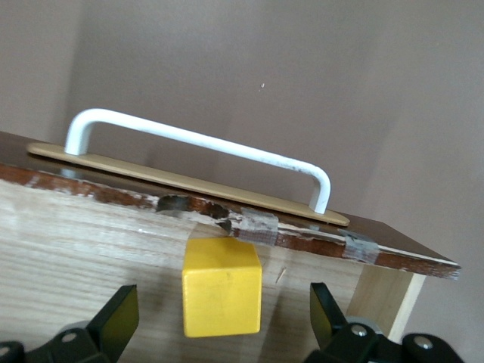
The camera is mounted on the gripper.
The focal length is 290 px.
Quick one: is the yellow block at (222, 268) under 10 centimetres wide? yes
What's the range from the camera to the yellow block at (222, 268)? 17.6 centimetres
Estimate the true distance between the handle at (83, 122) and the yellow block at (222, 268). 11.7 centimetres
